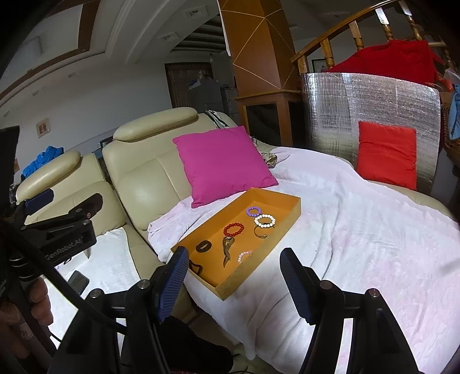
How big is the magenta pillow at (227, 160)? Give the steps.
True span ≈ 36.7 cm
Edges: (184, 172), (259, 152)
Apparent span = √((259 - 184)² + (172 - 152)²) = 78 px
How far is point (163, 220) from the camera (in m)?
0.705
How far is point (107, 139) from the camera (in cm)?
217.9
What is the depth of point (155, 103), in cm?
366.5
